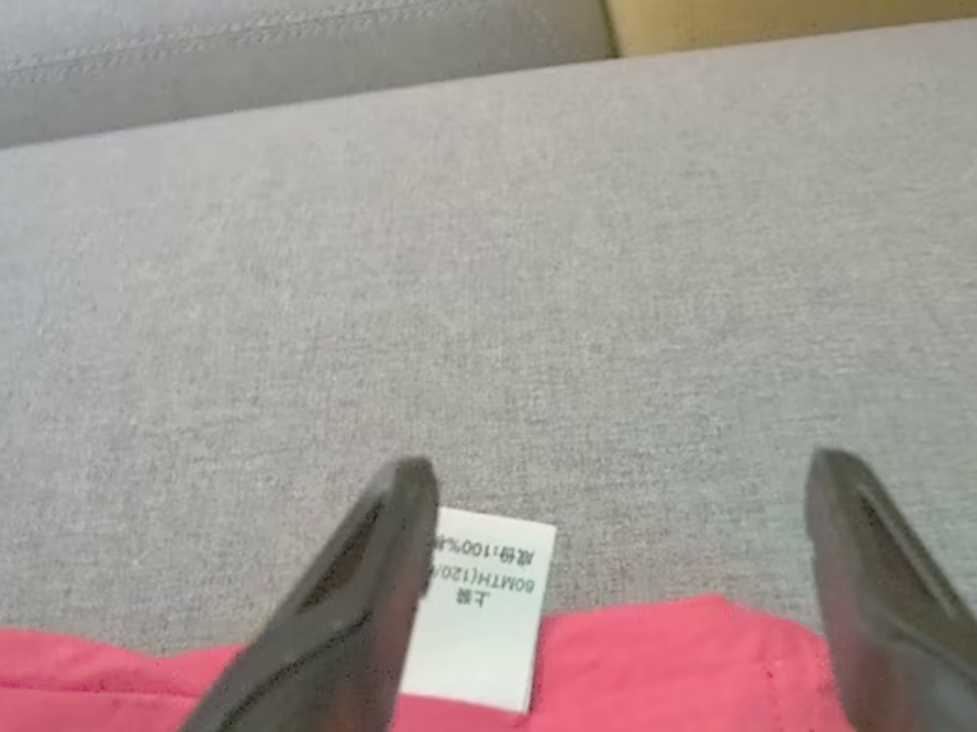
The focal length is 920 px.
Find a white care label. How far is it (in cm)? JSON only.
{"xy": [477, 605], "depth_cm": 16.7}
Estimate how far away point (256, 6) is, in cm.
47.8
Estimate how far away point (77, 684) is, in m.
0.16
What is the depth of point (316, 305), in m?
0.24
